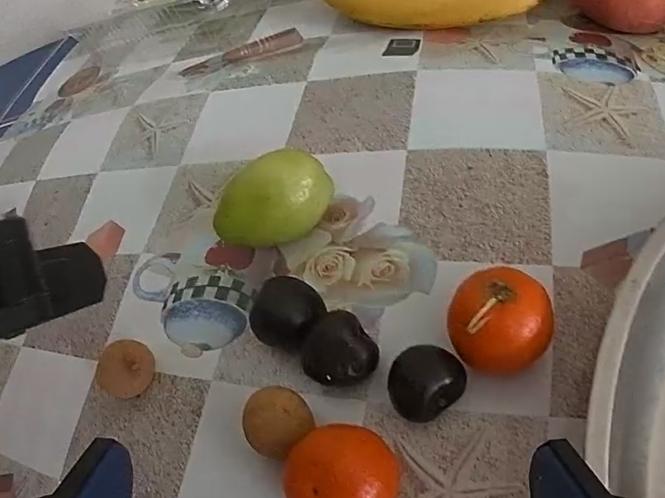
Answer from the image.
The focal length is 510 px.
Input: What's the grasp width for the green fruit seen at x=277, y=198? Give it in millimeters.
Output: About 38 mm.
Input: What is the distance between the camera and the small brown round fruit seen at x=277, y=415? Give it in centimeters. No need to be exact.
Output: About 17 cm.
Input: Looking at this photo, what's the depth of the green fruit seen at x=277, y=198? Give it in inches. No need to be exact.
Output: About 8 in.
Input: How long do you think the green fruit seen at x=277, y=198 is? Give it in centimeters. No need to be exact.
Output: About 5 cm.
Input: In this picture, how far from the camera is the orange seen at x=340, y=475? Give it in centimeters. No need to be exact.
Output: About 14 cm.
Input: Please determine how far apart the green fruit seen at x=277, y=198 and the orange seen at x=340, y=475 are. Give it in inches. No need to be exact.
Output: About 5 in.
